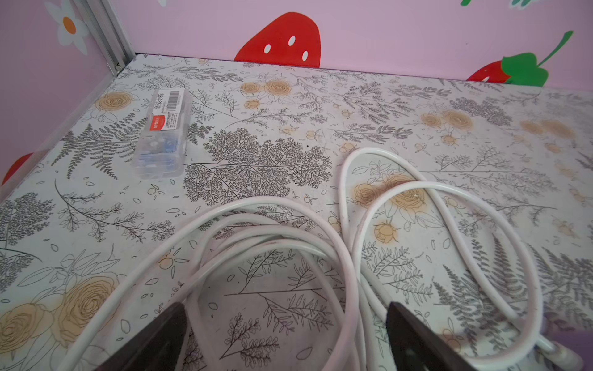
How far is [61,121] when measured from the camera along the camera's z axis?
0.287m

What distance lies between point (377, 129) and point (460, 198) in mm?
119

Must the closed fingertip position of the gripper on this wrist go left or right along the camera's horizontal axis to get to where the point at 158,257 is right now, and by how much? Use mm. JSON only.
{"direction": "left", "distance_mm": 94}

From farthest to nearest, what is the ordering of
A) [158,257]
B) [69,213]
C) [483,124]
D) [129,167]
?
[483,124] → [129,167] → [69,213] → [158,257]

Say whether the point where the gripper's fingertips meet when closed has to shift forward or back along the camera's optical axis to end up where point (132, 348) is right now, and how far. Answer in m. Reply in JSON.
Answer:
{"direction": "back", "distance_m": 0.027}

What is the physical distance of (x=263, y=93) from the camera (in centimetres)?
29.9

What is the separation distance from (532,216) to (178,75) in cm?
46.4

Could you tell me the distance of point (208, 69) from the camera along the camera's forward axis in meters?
0.329

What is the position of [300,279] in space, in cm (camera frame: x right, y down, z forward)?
(1.0, 6.2, 16.1)

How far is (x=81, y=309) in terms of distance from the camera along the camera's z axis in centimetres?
14.2

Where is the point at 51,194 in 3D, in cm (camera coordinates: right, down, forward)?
(-21.7, -0.1, 19.0)

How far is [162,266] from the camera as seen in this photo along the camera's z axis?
0.160 meters

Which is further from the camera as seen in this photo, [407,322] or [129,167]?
[129,167]

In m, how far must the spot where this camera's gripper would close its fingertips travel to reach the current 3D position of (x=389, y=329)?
0.046

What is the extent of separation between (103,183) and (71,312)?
0.108 m

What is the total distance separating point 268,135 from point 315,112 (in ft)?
0.260

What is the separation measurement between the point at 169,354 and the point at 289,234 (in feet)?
0.306

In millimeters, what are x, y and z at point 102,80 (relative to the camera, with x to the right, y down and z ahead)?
(-312, -181, 349)

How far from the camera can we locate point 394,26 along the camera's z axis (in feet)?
1.120

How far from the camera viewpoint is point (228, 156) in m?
0.229

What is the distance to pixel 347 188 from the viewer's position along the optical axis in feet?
0.701

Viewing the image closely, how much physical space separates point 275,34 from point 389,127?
244 millimetres

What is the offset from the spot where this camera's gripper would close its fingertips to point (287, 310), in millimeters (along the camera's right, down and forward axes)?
(1, 26, 55)

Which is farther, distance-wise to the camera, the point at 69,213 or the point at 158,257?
the point at 69,213

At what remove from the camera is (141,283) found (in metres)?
0.153

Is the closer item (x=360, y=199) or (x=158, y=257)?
(x=158, y=257)

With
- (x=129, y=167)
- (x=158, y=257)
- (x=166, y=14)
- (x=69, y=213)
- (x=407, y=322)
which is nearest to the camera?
(x=407, y=322)
